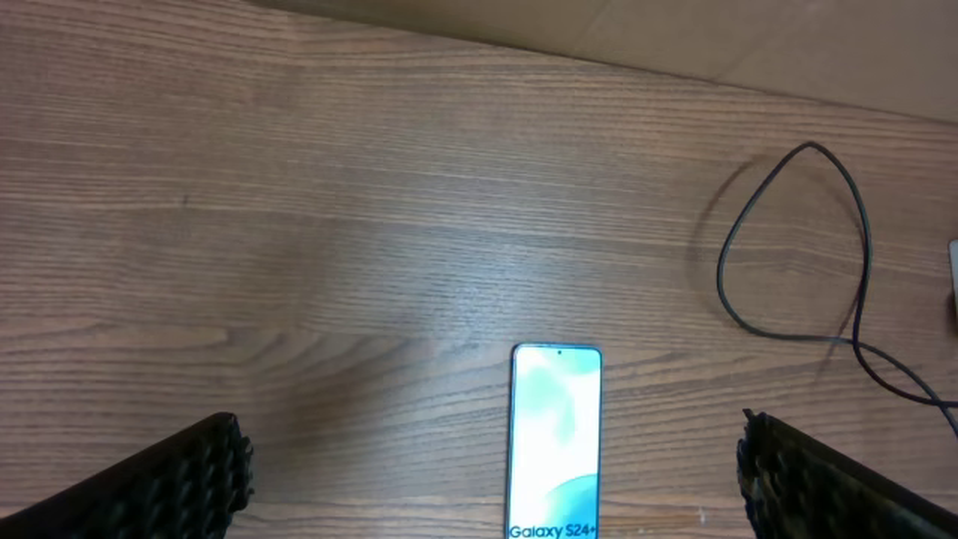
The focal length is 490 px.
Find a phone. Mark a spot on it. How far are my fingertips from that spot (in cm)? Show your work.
Where the fingertips would meet: pixel (475, 442), depth ≈ 9.5 cm
Phone: pixel (557, 369), depth ≈ 39.3 cm
Forward = object depth − fingertip depth = 39.3 − 9.5 = 29.8 cm
Right of the fingertips ≈ 6.3 cm
Down from the fingertips ≈ 4.6 cm
Distance = √(forward² + right² + down²) = √(29.8² + 6.3² + 4.6²) = 30.8 cm
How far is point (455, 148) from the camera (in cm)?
40.4
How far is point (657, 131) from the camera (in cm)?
44.4
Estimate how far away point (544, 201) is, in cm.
41.4
